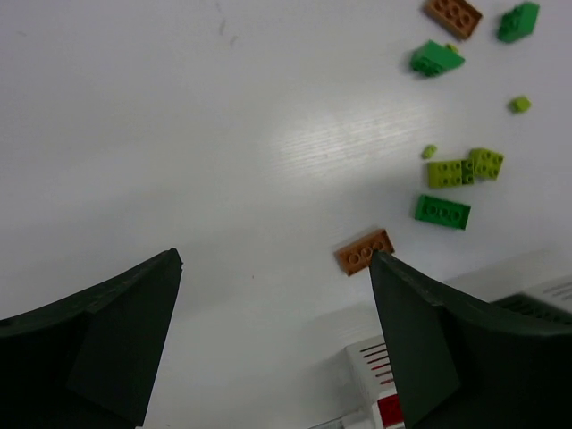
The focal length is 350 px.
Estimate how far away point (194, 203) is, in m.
0.385
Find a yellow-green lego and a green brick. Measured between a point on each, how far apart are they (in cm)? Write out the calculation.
Yellow-green lego: at (487, 160), depth ≈ 40.9 cm
Green brick: at (433, 210), depth ≈ 41.8 cm
Offset in the image plane ≈ 8.4 cm
Depth offset = 41.8 − 40.9 = 0.9 cm
Distance = √(offset in the image plane² + depth offset²) = √(8.4² + 0.9²) = 8.4 cm
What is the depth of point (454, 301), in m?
0.088
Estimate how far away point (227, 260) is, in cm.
39.7
